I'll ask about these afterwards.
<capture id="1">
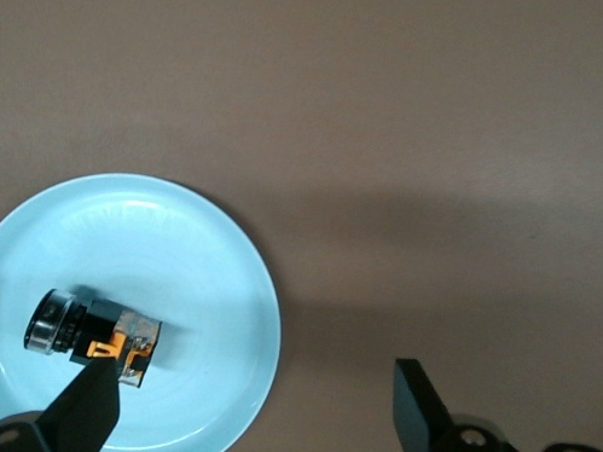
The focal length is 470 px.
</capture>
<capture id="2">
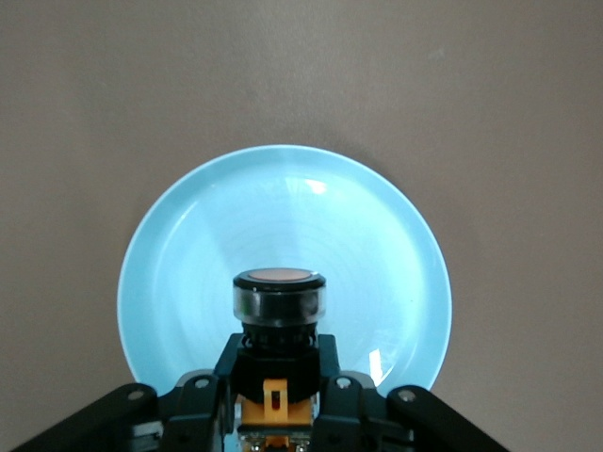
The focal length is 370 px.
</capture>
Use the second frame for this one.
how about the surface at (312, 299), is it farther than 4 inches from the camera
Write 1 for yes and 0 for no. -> 1
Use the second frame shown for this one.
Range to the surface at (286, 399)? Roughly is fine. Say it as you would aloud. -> five inches
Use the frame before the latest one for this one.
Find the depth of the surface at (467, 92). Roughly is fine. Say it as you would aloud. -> eleven inches
